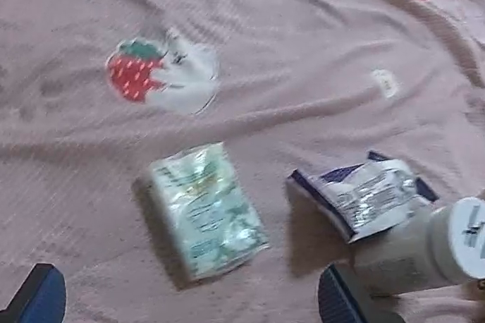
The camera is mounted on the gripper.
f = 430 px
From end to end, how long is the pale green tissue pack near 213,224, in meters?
0.080 m, roughly.
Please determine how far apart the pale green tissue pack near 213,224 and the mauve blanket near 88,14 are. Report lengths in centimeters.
Around 22.3 cm, point to point.
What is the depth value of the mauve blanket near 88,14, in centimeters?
36.3 cm.
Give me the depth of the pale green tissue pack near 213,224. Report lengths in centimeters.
Estimated at 26.1 cm.
